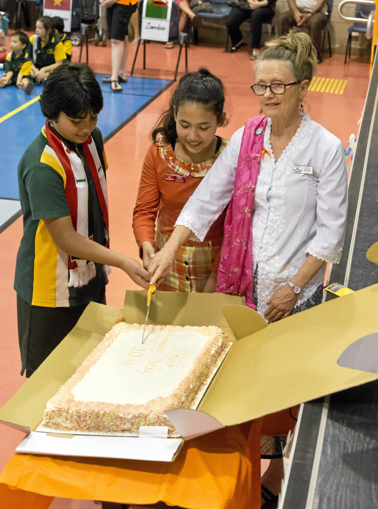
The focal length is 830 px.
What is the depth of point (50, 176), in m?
2.781
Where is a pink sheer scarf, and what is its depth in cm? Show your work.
Position in the image: (242, 217)
Edge pixels: (234, 294), (254, 116)
Apparent size = √((254 − 234)² + (294 − 116)²) = 179 px
True size ≈ 61.2 cm
Depth = focal length × true size ÷ apparent size = 830 × 61.2 ÷ 179 = 283.8 cm
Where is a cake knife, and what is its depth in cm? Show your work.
Position in the image: (148, 303)
Edge pixels: (142, 343), (152, 284)
Apparent size = √((152 − 142)² + (343 − 284)²) = 60 px
True size ≈ 19.4 cm
Depth = focal length × true size ÷ apparent size = 830 × 19.4 ÷ 60 = 268.4 cm
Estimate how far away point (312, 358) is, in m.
2.191
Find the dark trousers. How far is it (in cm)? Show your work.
Position in the image: (44, 330)
Edge pixels: (20, 352), (104, 287)
Apparent size = √((104 − 20)² + (352 − 287)²) = 106 px
True size ≈ 39.7 cm
Depth = focal length × true size ÷ apparent size = 830 × 39.7 ÷ 106 = 310.9 cm
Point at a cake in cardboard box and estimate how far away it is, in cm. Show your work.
Position in the image: (137, 378)
Edge pixels: (39, 427), (226, 339)
Apparent size = √((226 − 39)² + (427 − 339)²) = 207 px
True size ≈ 60.3 cm
Depth = focal length × true size ÷ apparent size = 830 × 60.3 ÷ 207 = 241.8 cm
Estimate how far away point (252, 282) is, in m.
2.885
